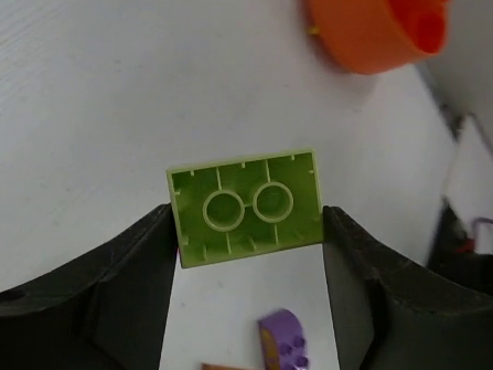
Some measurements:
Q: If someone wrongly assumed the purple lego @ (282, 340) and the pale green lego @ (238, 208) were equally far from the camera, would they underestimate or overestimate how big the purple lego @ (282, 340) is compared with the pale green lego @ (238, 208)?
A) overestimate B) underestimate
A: B
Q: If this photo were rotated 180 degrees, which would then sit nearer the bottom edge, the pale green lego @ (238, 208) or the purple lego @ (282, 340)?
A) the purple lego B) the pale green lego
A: B
